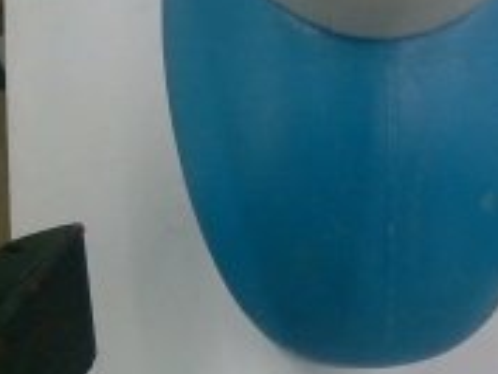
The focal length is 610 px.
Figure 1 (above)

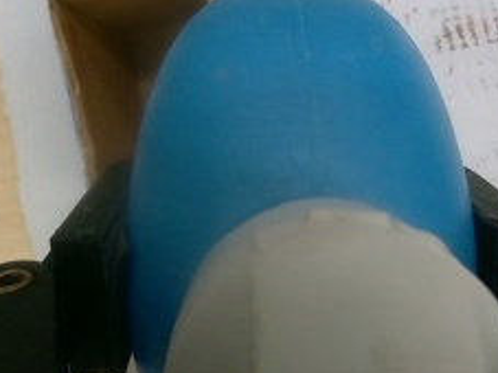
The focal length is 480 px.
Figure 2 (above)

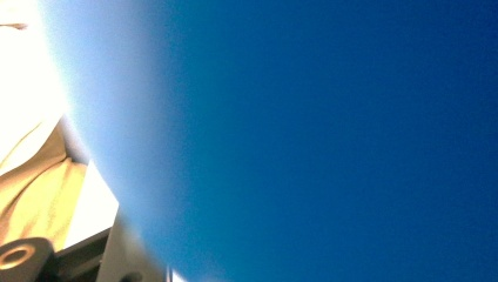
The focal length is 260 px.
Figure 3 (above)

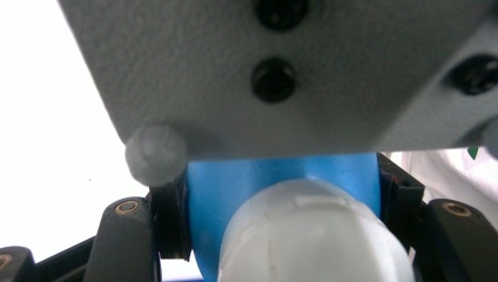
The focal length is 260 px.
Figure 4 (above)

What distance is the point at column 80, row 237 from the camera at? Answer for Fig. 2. 7.4 cm
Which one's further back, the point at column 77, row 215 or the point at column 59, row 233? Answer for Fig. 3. the point at column 59, row 233
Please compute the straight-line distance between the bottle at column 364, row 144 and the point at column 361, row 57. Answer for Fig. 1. 0.9 cm
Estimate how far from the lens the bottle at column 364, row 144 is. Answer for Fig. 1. 6.6 cm
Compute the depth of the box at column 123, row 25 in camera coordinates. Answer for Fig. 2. 38.3 cm
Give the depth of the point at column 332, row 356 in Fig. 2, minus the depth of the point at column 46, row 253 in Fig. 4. -27.2 cm
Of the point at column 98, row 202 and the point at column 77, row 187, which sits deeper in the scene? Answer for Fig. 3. the point at column 77, row 187
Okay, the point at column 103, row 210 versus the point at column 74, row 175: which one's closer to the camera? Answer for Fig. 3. the point at column 103, row 210
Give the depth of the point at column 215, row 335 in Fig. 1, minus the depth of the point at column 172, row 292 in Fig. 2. 15.0 cm
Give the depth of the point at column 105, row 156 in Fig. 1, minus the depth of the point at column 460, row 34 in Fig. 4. 20.9 cm
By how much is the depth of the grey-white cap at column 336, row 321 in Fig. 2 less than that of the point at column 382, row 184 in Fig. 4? 2.7 cm
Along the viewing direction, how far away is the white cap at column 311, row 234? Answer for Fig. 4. 5.2 cm
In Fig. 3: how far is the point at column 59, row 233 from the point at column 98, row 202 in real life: 13.4 cm
